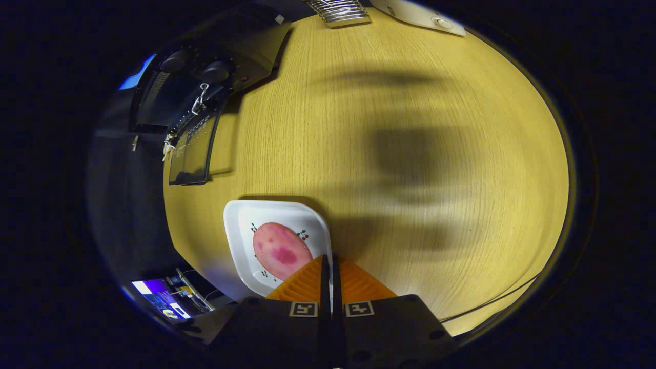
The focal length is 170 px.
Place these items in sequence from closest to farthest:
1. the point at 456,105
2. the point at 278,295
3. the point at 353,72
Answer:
1. the point at 278,295
2. the point at 456,105
3. the point at 353,72

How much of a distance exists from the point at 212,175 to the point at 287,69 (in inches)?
8.64

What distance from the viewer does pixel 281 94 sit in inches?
6.19

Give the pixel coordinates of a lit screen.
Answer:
[158,297]

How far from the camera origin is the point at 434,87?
0.097 meters

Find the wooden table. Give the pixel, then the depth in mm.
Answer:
(389, 154), 123 mm

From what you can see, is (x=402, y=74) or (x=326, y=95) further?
(x=326, y=95)

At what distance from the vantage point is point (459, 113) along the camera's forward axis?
0.094m

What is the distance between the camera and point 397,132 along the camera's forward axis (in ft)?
0.388

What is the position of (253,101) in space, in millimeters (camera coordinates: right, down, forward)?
(-106, -131, 174)

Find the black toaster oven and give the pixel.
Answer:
[205, 77]

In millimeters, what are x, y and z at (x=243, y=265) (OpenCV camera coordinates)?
(-126, 127, 182)

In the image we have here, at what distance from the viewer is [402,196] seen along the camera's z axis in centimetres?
12.2

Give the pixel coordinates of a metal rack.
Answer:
[341, 11]

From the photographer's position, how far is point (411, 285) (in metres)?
0.121

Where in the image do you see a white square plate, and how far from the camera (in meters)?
[241, 226], 0.183 meters

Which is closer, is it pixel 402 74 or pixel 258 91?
pixel 402 74

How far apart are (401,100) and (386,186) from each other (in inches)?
3.43

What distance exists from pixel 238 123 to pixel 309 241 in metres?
0.198

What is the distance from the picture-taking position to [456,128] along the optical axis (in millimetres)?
98

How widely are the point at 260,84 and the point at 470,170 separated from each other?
0.271m

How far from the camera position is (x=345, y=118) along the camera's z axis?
13.3 centimetres

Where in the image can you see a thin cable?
(491, 302)
